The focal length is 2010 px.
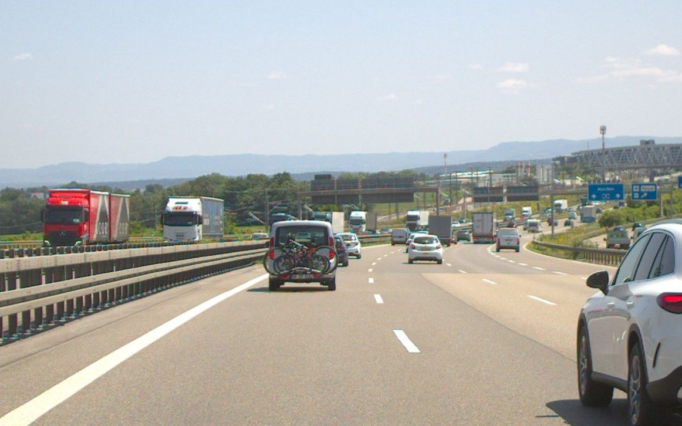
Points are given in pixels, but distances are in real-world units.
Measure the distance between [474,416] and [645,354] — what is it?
205 centimetres

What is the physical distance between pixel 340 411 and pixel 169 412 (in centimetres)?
147

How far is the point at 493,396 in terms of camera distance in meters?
18.9

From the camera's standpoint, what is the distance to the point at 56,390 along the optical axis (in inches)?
752

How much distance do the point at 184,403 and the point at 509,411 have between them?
286 cm

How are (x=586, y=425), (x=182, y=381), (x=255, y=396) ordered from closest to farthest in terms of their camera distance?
(x=586, y=425), (x=255, y=396), (x=182, y=381)

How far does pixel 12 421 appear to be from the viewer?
52.8ft

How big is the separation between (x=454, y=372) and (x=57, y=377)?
4328 millimetres

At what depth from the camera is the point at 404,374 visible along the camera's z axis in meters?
21.5

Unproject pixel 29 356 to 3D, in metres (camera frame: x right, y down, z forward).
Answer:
(-3.76, 1.72, 24.19)

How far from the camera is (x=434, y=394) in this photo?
19.2 meters

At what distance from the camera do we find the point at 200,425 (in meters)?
15.8

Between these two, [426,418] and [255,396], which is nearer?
[426,418]

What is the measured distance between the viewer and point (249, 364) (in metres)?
23.1

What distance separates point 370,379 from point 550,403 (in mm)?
3059

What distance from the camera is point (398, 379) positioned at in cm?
2097

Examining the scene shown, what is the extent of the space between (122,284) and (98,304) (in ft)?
2.66

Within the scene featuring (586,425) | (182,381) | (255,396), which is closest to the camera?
(586,425)

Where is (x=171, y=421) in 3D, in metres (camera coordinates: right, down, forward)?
(-1.37, 1.67, 16.17)

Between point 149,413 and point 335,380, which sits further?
point 335,380

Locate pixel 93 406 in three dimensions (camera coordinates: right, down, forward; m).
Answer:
(-2.17, 1.68, 17.55)

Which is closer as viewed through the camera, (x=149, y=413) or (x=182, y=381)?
(x=149, y=413)

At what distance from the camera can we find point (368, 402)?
17.9 meters
